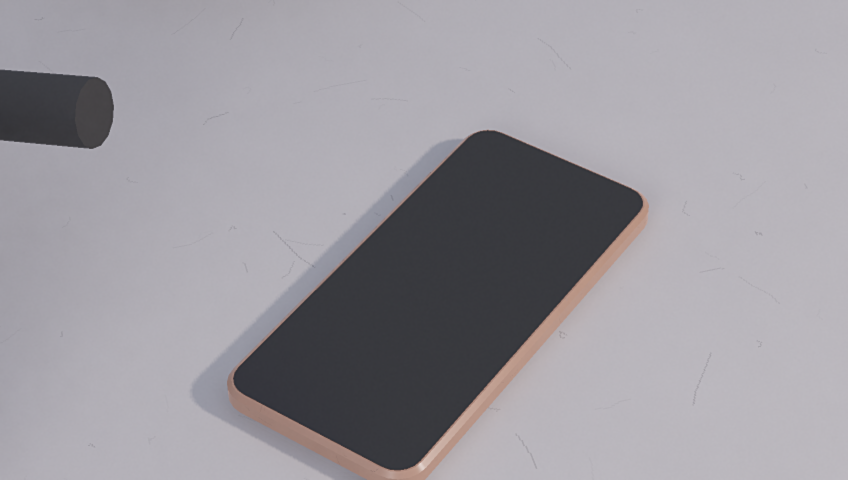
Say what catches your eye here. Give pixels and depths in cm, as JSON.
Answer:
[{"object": "phone", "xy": [438, 307], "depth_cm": 64.9}]

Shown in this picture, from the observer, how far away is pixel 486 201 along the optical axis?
0.684 m

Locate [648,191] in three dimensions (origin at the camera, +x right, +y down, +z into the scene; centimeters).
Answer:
(7.6, -1.6, 69.8)

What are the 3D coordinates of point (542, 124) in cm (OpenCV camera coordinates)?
(4.1, -4.0, 72.4)

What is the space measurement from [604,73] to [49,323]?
220 millimetres

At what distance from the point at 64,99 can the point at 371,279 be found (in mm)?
112

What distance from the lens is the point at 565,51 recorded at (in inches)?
29.64

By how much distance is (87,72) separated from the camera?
748 millimetres

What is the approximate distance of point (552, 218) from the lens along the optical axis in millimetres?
677

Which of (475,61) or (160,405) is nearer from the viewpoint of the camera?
(160,405)

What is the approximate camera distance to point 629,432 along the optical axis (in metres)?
0.622

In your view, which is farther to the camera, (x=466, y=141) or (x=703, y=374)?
(x=466, y=141)

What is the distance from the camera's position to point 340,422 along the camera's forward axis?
61.5 cm

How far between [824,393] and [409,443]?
0.129 metres

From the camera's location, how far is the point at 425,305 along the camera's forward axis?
65.0 centimetres

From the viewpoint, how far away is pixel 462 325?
643 millimetres

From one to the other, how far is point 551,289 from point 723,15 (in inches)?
6.52

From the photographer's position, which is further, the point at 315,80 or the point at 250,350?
the point at 315,80
